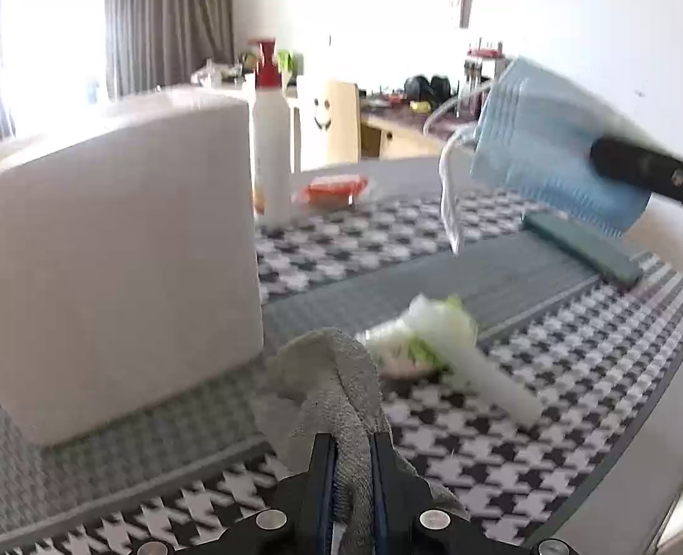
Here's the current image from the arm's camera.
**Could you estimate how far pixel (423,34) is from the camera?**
approx. 145.7 centimeters

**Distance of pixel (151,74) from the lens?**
approx. 287.2 centimeters

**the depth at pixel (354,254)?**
approx. 36.5 centimeters

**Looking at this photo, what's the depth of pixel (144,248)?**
approx. 16.4 centimeters

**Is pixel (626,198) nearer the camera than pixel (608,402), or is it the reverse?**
pixel (626,198)

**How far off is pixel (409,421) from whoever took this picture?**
approx. 20.7 centimeters

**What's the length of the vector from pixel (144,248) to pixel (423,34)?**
approx. 174.3 centimeters

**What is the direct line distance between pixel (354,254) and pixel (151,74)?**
approx. 357.0 centimeters

